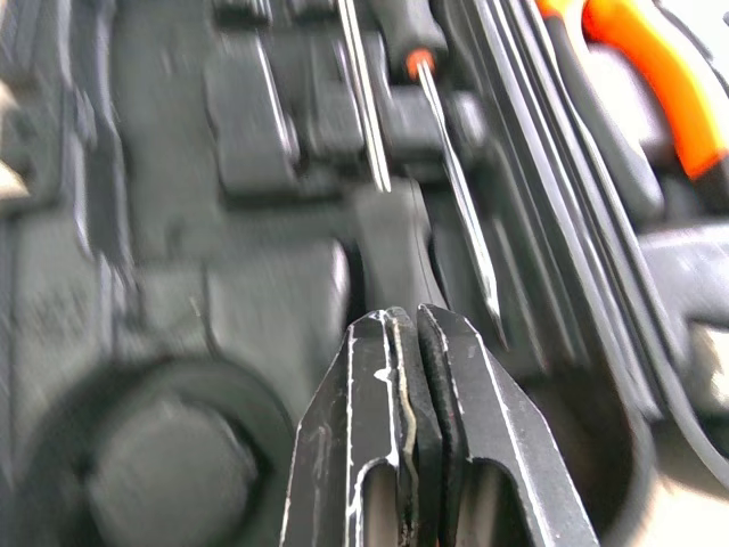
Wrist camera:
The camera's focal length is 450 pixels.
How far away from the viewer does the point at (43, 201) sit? 10.8 centimeters
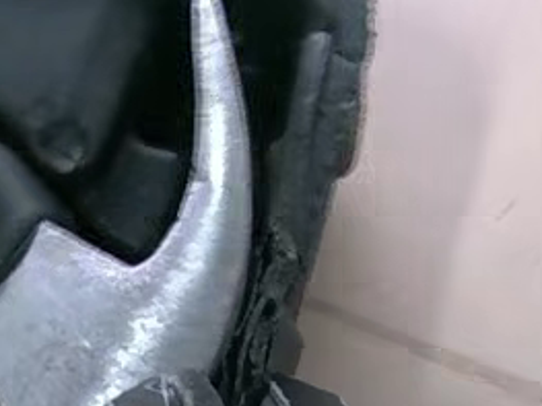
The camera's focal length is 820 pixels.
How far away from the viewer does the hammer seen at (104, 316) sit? 10.0 centimeters
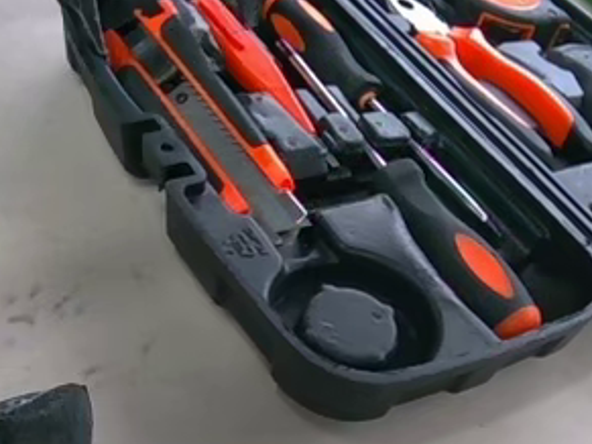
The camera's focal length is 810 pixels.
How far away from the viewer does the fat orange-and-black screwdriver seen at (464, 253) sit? 28.4 centimeters
